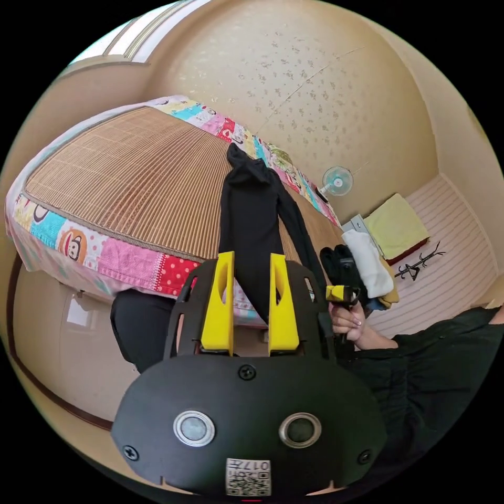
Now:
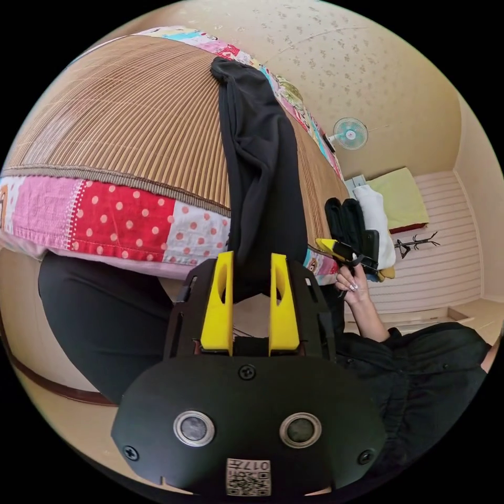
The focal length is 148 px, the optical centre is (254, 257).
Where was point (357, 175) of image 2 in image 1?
[354, 216]
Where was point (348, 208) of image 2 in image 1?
[339, 253]
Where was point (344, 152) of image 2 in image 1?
[336, 199]
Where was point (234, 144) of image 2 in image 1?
[243, 228]
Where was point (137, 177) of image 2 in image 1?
[194, 255]
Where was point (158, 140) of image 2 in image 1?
[200, 232]
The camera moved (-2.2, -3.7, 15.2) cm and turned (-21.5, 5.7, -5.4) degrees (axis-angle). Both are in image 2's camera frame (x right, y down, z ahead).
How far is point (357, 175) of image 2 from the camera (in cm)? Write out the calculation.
Same point in image 1: (354, 216)
Lens distortion: too large to triangulate
Depth by eye ~ 188.6 cm
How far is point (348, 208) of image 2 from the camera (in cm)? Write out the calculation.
Same point in image 1: (339, 253)
Lens distortion: too large to triangulate
Depth by eye ~ 56.6 cm
